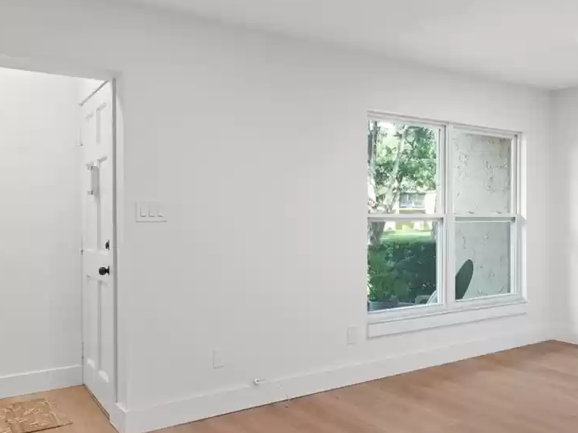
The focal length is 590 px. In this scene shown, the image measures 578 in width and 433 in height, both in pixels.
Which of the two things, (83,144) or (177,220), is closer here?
(177,220)

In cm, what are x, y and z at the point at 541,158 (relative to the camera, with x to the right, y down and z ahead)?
(248, -57, 551)

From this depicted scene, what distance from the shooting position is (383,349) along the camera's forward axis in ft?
14.8

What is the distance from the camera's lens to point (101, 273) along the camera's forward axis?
3.98m

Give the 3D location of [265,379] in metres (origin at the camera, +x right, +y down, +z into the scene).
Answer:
(-0.13, 1.08, 3.96)

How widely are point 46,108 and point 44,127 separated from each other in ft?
0.46

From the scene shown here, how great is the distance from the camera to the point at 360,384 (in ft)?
14.1

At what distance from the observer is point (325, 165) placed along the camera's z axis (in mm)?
4274

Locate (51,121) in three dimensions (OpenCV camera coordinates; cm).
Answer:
(-168, -69, 460)

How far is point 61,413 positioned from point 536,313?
4.10 meters

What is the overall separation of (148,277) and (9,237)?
4.71 feet

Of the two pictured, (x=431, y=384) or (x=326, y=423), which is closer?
(x=326, y=423)

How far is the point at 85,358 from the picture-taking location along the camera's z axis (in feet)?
15.0

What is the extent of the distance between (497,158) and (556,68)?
1.04 m

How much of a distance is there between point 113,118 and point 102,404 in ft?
5.97

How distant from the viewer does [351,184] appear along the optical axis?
4.40m

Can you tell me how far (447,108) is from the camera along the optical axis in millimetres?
4889

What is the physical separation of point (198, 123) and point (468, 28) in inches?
72.7

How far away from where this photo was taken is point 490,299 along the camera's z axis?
526 cm

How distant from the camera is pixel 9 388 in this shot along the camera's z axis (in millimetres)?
4346
